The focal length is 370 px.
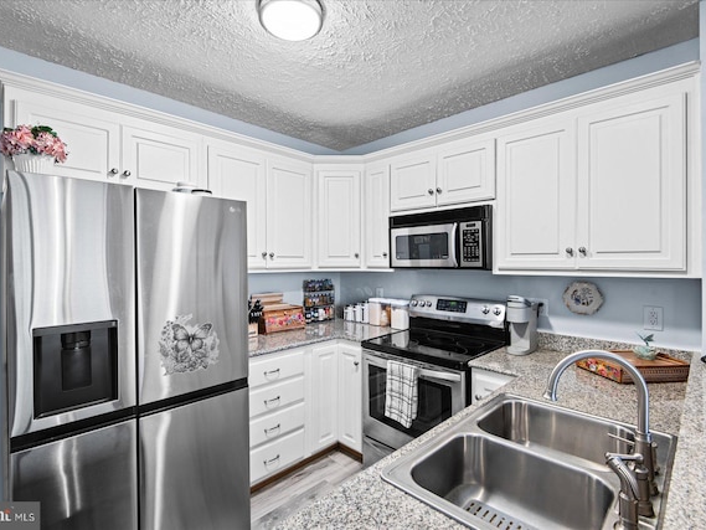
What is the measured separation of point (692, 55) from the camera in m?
1.84

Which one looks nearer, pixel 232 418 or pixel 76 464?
pixel 76 464

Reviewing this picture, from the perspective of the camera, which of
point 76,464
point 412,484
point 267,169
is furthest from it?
point 267,169

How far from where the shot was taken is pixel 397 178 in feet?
8.98

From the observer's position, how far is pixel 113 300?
4.95 feet

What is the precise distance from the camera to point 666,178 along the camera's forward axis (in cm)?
167

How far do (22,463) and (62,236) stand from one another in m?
0.84

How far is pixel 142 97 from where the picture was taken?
2344 mm

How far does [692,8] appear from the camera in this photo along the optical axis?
1.61 metres

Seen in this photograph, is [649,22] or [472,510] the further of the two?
[649,22]

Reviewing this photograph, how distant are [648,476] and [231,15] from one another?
7.03 ft

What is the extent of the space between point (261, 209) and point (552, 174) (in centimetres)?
187

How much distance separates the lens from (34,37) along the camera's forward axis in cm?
179

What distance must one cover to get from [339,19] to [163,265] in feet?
4.47

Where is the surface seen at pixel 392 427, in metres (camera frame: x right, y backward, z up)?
(0.25, -2.33, -1.03)

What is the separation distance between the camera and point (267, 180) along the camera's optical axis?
2686mm

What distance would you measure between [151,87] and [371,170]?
1.58 m

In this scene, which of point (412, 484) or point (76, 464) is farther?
point (76, 464)

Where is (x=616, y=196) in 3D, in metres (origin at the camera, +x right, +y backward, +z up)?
(1.29, -1.81, 0.34)

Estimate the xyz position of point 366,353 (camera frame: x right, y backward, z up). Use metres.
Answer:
(0.09, -2.49, -0.60)

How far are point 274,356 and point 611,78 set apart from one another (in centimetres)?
257

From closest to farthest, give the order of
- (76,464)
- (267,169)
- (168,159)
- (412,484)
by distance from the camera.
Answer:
1. (412,484)
2. (76,464)
3. (168,159)
4. (267,169)

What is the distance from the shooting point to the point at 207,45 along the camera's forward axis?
1842 millimetres
